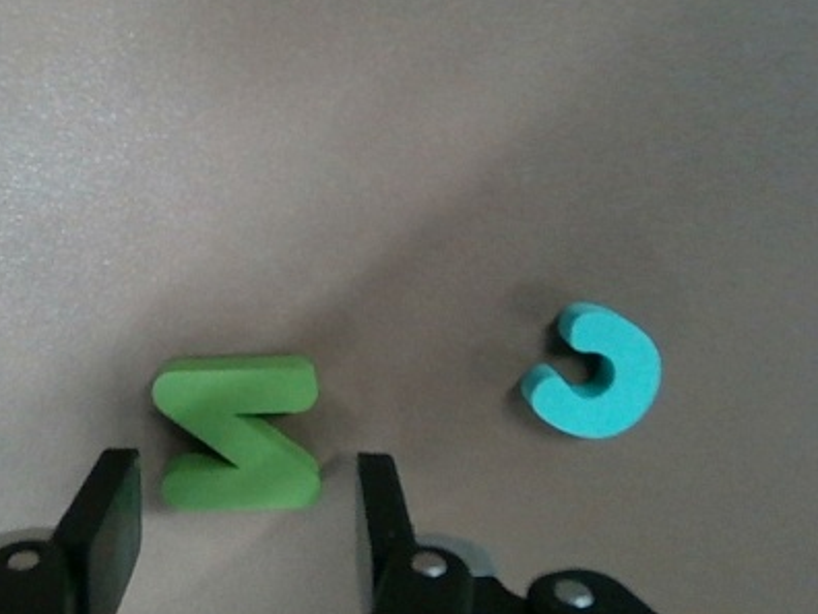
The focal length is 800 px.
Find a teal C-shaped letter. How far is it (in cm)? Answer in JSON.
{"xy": [593, 371], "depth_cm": 15.9}
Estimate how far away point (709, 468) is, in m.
0.16
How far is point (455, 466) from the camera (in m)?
0.16
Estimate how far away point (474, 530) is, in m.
0.17
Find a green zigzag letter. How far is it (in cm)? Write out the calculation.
Pixel: (238, 431)
Opposite edges: (233, 356), (239, 509)
Apparent span = sqrt((239 - 233)**2 + (509 - 356)**2) = 153 px
Real span ~ 3.1 cm
Distance from the camera = focal length * real span / apparent span = 800 * 3.1 / 153 = 16.2 cm
